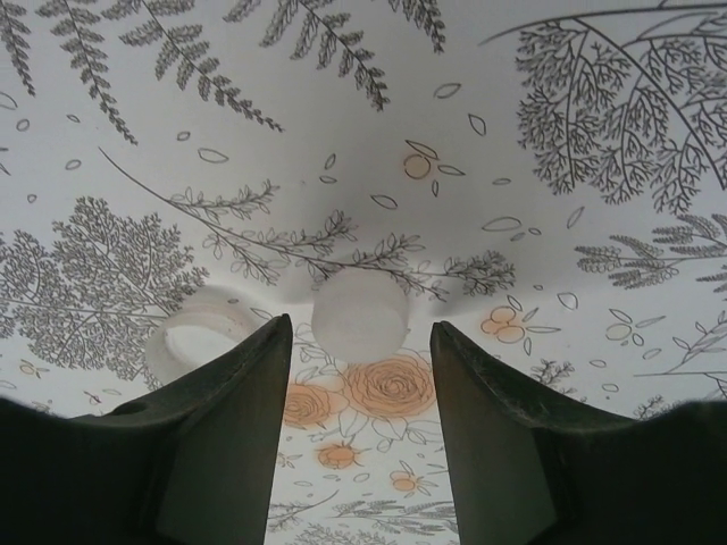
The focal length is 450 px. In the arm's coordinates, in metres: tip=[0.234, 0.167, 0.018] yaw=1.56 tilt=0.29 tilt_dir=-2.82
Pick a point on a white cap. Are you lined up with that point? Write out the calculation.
White cap: pixel (359, 309)
Spot straight below the gripper: (360, 328)
Error right in the picture ~ 0.000 m
Error up in the picture ~ 0.011 m
Picture right, in the arm's axes = (cos(yaw), sin(yaw)) = (cos(1.56), sin(1.56)) = (0.011, 1.000)
Picture up, in the arm's axes = (-sin(yaw), cos(yaw)) = (-1.000, 0.011)
Move = error right * picture right + error up * picture up = 0.000 * (0.011, 1.000) + 0.011 * (-1.000, 0.011) = (-0.011, 0.000) m
New position = tip + move = (0.234, 0.167) + (-0.011, 0.000) = (0.223, 0.167) m
Length of the move = sqrt((-0.011)**2 + 0.000**2) = 0.011 m
Lined up (within 0.02 m)? 0.011 < 0.02, so yes
